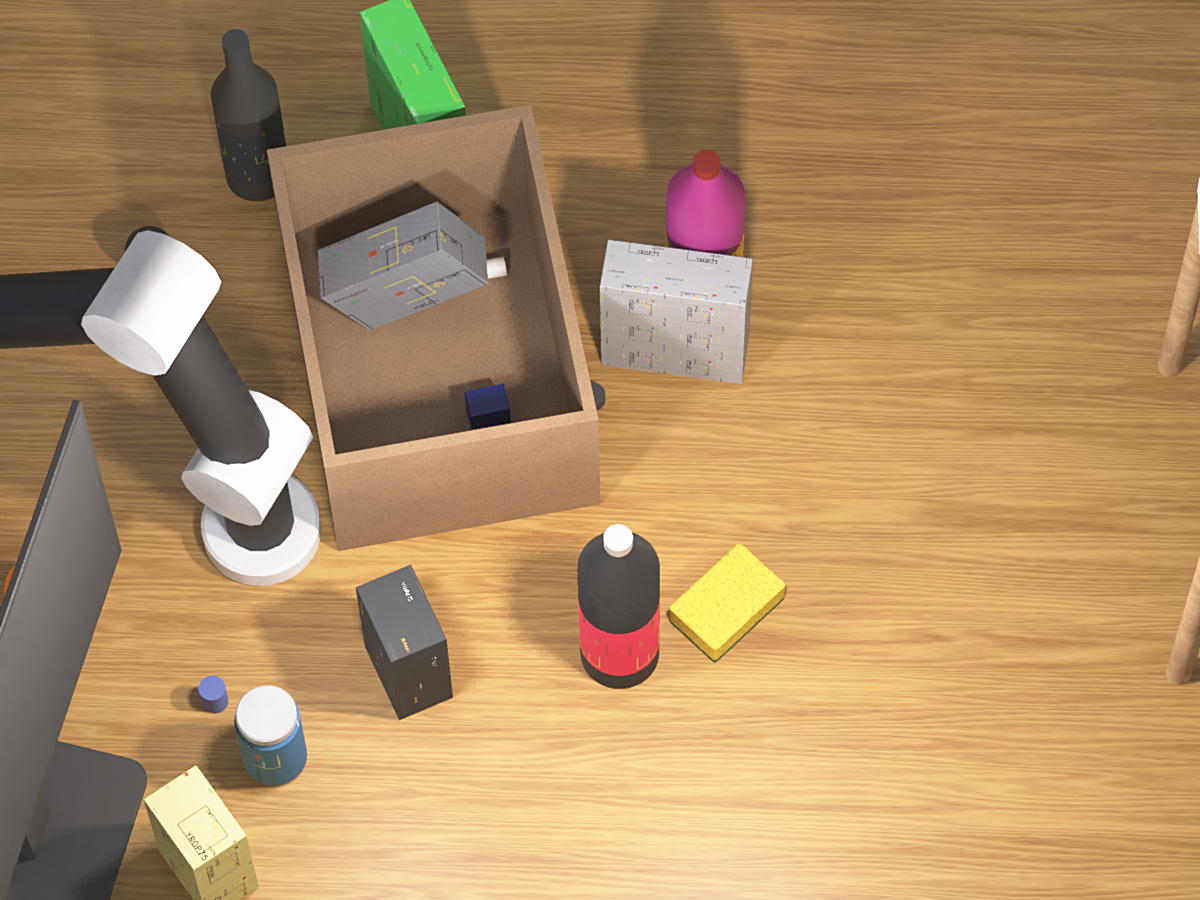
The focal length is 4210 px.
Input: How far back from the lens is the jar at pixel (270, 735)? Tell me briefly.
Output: Depth: 4.5 meters.
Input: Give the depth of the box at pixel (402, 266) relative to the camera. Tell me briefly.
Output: About 4.7 meters from the camera.
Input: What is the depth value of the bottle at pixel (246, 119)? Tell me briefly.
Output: Its depth is about 4.7 meters.
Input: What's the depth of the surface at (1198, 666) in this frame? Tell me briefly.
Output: The surface at (1198, 666) sits about 4.7 meters away.
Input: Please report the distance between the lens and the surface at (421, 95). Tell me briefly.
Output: 4.7 meters, roughly.
